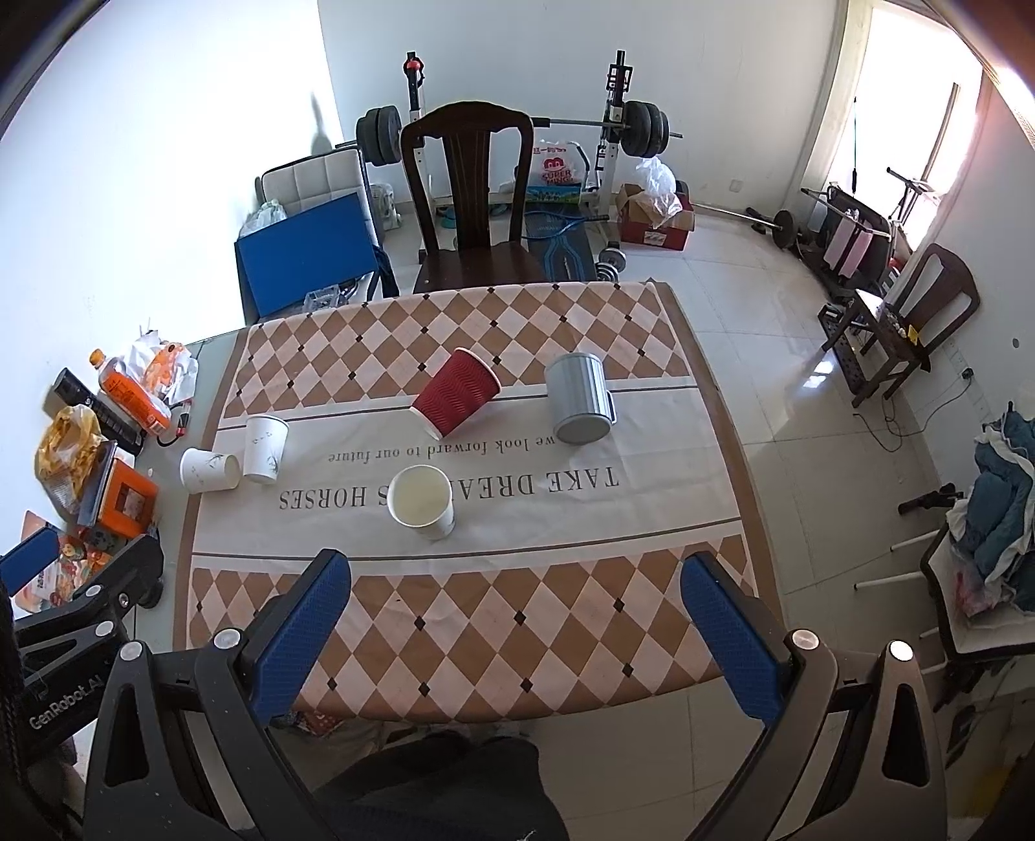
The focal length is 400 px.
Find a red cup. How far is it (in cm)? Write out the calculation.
Position in the image: (465, 383)
Endpoints: (420, 418), (486, 363)
Size in the image = √((486 - 420)² + (418 - 363)²) = 86 px
Actual size ≈ 11.4 cm
Depth = focal length · actual size / size in the image = 400 · 11.4 / 86 = 53.0 cm
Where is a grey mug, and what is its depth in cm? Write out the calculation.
Position in the image: (576, 389)
Endpoints: (573, 353), (587, 443)
Size in the image = √((587 - 573)² + (443 - 353)²) = 91 px
Actual size ≈ 12.5 cm
Depth = focal length · actual size / size in the image = 400 · 12.5 / 91 = 54.9 cm
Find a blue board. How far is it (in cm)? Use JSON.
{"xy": [321, 246], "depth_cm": 110.0}
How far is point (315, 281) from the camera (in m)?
1.136
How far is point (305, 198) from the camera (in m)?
1.112
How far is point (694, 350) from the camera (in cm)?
65.5
